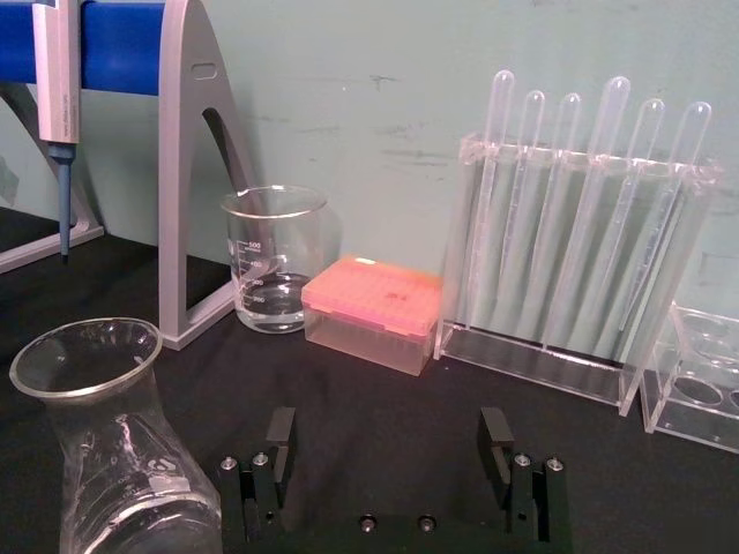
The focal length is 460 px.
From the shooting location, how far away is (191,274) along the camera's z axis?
51.8 cm

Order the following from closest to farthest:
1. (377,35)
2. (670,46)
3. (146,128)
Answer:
(670,46) → (377,35) → (146,128)

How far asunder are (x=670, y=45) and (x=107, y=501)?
39.7 centimetres

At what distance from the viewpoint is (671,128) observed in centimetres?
31.2

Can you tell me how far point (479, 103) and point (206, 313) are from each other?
301 millimetres

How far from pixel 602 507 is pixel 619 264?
0.602 ft

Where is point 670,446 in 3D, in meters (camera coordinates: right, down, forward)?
(0.211, 0.117, 0.313)

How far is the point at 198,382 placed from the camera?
358mm

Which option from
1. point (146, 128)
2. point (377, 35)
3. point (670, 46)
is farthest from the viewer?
point (146, 128)

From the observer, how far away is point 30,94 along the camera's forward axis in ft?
1.632

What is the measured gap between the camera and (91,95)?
0.533m

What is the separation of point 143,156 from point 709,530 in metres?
0.613

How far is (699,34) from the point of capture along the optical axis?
0.286m

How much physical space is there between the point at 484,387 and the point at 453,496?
0.355ft

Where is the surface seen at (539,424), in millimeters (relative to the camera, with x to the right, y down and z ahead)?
(126, 107, 329)

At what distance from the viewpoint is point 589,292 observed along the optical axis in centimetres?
37.9

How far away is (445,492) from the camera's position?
0.910ft

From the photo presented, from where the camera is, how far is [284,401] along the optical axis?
1.127ft

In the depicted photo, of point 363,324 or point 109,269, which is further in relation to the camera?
point 109,269

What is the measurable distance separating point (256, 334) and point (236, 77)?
0.249m

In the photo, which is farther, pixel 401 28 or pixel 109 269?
pixel 109 269

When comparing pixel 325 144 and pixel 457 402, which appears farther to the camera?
pixel 325 144

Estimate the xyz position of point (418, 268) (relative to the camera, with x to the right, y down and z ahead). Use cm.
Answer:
(5.0, -0.9, 44.1)
